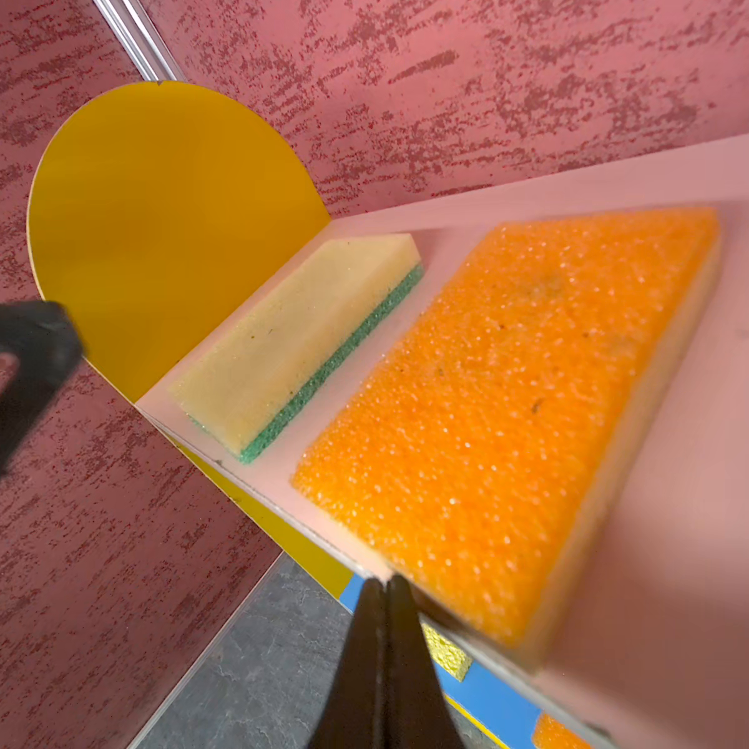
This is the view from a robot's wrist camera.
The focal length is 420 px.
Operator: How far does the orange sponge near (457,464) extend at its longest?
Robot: I'd say 12.0 centimetres.
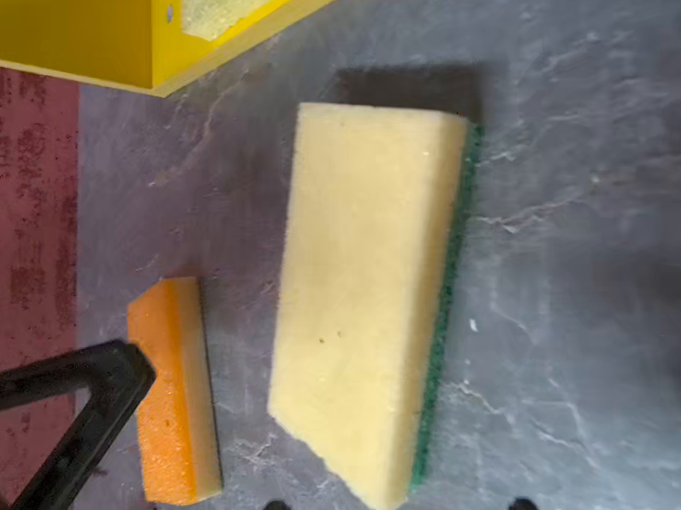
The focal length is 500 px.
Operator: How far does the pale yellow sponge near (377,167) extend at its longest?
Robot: I'd say 11.4 centimetres.
